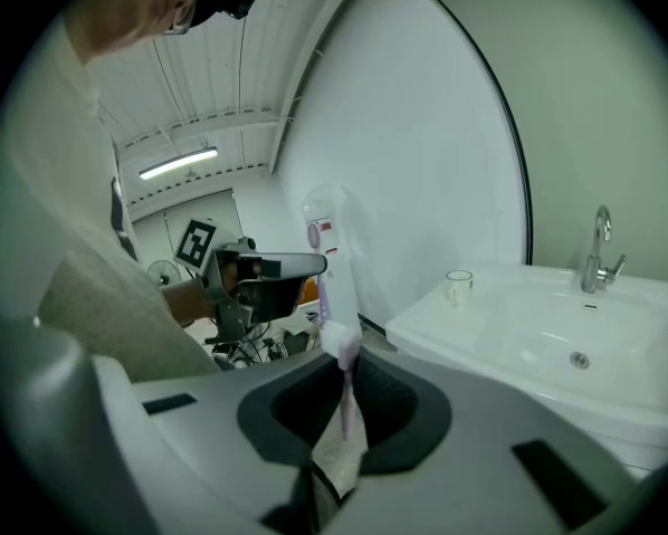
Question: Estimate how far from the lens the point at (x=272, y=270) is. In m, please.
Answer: The camera is 0.191 metres from the point at (x=272, y=270).

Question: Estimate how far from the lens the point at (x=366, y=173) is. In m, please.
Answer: The camera is 1.026 metres from the point at (x=366, y=173).

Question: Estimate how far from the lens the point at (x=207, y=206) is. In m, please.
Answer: The camera is 3.143 metres from the point at (x=207, y=206).

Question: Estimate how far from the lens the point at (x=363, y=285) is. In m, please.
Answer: The camera is 1.499 metres from the point at (x=363, y=285).

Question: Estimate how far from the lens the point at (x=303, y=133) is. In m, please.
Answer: The camera is 1.691 metres from the point at (x=303, y=133).

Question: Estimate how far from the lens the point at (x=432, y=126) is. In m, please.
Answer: The camera is 0.538 metres from the point at (x=432, y=126).

